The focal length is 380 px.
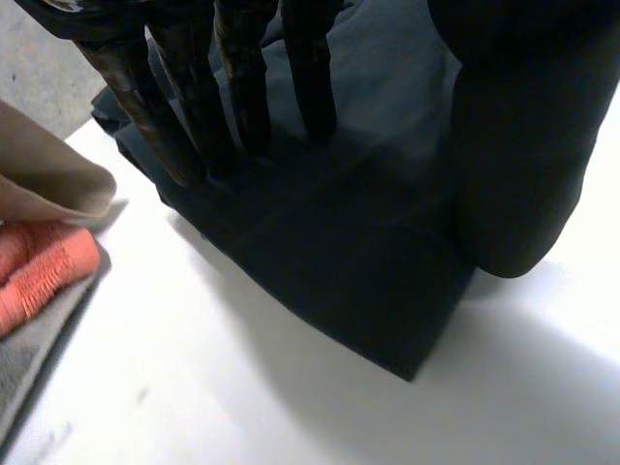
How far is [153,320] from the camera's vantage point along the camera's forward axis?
0.625ft

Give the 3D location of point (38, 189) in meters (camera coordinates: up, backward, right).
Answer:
(0.033, -0.267, -0.193)

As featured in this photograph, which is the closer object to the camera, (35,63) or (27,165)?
(27,165)

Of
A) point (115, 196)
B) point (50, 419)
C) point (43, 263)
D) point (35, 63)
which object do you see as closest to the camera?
point (50, 419)

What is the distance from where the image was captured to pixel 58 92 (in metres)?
0.57

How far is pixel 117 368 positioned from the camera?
178 mm

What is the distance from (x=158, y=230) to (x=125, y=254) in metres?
0.02

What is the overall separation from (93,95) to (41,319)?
525 mm

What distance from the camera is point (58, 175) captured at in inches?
10.23

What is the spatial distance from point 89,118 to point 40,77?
0.266 ft

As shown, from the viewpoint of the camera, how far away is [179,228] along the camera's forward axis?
23.2 cm

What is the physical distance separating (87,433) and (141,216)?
0.13 meters

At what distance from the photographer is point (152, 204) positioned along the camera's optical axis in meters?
0.26

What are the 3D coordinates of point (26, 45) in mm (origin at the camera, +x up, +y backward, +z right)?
(270, -534, -402)

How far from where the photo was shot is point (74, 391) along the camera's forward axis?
0.18 metres

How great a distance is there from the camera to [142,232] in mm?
240

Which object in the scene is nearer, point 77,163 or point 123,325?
point 123,325

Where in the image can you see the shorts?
(339, 272)
